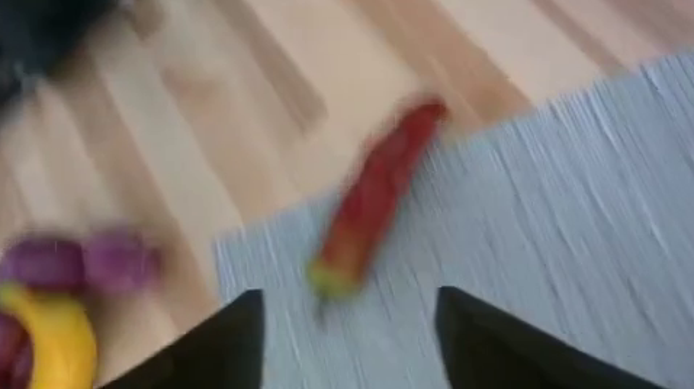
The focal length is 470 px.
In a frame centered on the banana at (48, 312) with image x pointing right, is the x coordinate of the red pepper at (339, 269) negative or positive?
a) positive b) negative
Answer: a)
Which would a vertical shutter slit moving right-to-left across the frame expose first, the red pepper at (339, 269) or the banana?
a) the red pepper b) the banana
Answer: a)
